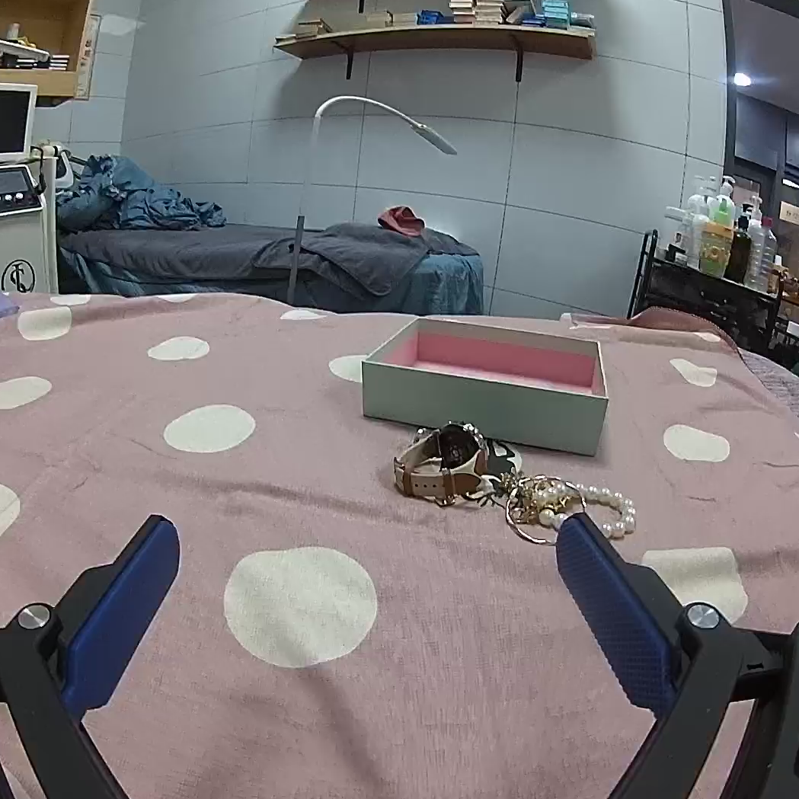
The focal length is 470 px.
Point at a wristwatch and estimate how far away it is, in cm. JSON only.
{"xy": [452, 449], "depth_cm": 32.1}
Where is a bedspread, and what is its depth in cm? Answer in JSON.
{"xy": [363, 682], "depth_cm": 15.6}
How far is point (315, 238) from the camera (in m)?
1.128
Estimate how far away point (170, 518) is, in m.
0.237
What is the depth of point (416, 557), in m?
0.227
